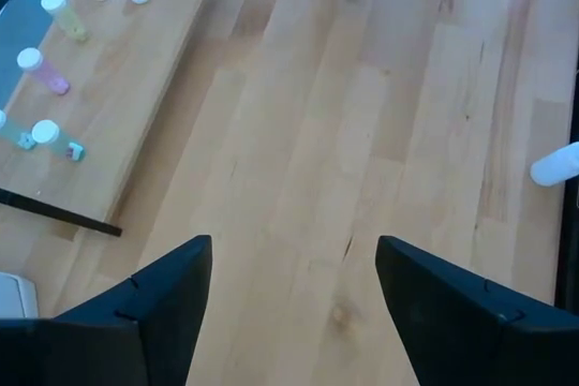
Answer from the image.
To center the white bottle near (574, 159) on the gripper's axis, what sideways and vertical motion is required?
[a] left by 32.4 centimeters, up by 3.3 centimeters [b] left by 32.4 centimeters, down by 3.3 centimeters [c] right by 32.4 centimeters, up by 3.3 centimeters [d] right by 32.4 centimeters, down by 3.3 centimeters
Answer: [d] right by 32.4 centimeters, down by 3.3 centimeters
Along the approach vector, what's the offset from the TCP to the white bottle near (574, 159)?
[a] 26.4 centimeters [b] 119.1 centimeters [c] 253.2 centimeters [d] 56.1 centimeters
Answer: [a] 26.4 centimeters
